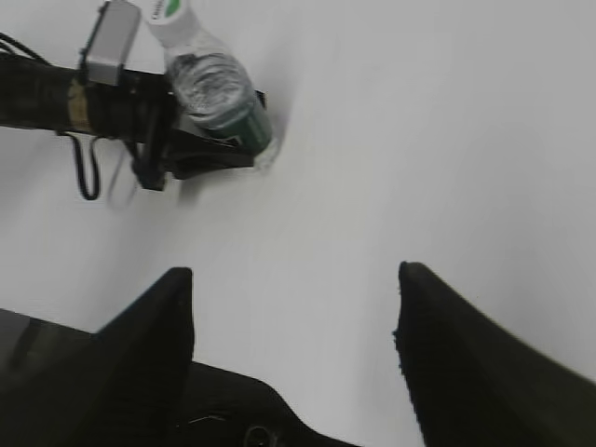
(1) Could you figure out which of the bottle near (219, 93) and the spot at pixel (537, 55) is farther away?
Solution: spot at pixel (537, 55)
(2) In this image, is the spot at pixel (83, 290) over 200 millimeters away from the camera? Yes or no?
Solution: yes
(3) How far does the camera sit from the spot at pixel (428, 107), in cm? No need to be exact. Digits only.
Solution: 42
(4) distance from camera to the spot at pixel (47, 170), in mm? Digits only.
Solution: 497
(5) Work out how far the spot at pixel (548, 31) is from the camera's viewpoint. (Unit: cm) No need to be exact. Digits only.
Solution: 43
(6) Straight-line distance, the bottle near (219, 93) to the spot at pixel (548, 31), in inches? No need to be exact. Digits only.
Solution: 12
